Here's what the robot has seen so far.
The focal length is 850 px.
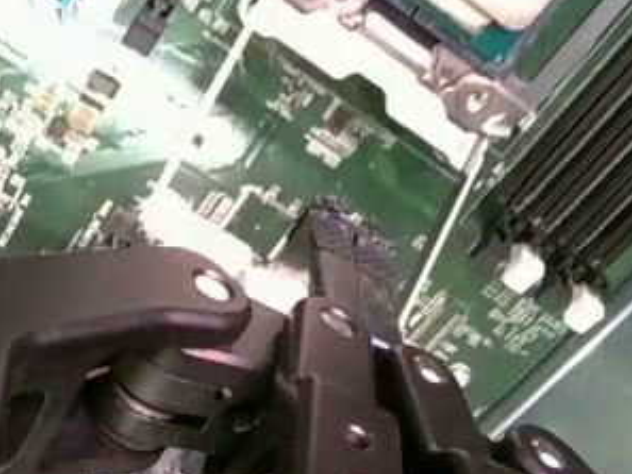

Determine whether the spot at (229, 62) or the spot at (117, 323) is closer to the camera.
spot at (117, 323)
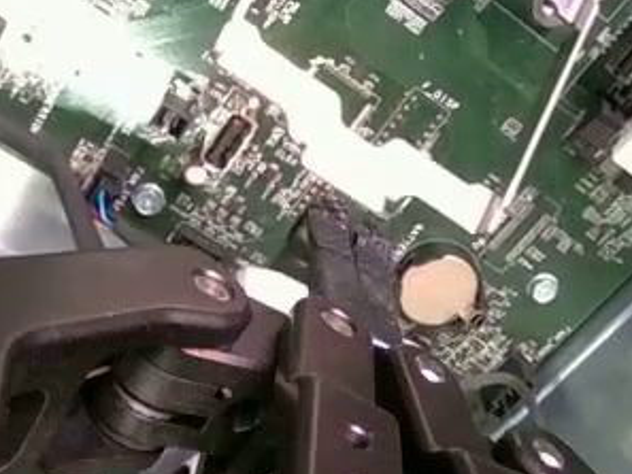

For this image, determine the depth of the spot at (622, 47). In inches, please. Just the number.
8
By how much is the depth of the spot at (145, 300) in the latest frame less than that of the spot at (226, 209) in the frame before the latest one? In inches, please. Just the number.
4
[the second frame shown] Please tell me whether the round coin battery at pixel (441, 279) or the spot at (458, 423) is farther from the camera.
round coin battery at pixel (441, 279)
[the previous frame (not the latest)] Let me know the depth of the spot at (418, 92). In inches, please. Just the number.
8
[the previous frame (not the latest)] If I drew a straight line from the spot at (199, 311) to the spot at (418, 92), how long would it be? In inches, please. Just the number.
4
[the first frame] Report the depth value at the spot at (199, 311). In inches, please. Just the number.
4
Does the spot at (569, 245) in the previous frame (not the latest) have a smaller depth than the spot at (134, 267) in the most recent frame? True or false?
false
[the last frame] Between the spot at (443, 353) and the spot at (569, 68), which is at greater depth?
spot at (443, 353)
